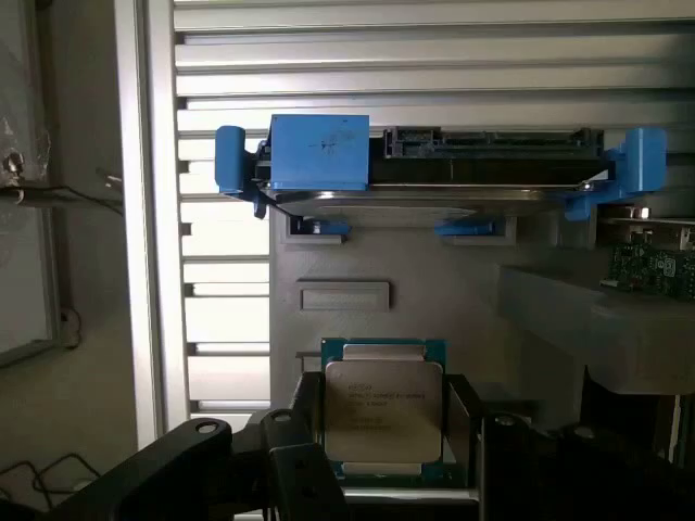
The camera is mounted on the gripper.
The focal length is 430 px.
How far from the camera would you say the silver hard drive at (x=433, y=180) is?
around 11.7 centimeters

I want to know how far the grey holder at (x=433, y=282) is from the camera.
around 26.6 centimeters

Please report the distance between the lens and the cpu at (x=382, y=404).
around 13.7 centimeters

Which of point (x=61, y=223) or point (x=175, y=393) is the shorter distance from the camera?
point (x=175, y=393)

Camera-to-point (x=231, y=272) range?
around 27.9 centimeters

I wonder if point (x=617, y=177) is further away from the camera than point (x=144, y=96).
no

